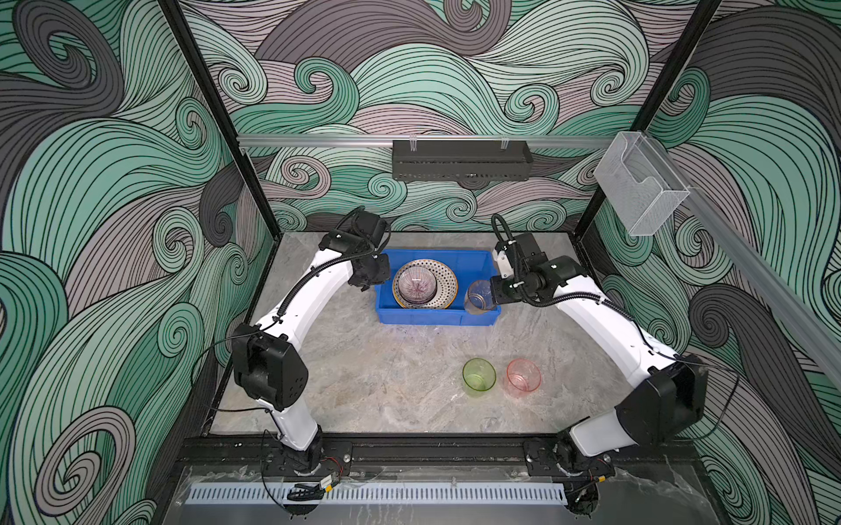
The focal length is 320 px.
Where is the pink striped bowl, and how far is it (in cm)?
(417, 284), 98.8 cm
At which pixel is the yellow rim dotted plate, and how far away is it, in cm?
(447, 280), 103.7 cm
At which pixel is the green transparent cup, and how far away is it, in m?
(479, 374), 0.869 m
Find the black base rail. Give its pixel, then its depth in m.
(676, 454), 0.756 m
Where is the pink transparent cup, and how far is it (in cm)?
(523, 378), 86.5 cm
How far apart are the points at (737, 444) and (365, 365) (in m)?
0.857
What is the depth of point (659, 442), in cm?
42.8
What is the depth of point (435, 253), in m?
1.067
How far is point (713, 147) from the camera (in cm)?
72.0
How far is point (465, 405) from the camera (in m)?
0.833
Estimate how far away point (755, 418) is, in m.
0.638
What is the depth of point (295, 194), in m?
1.146
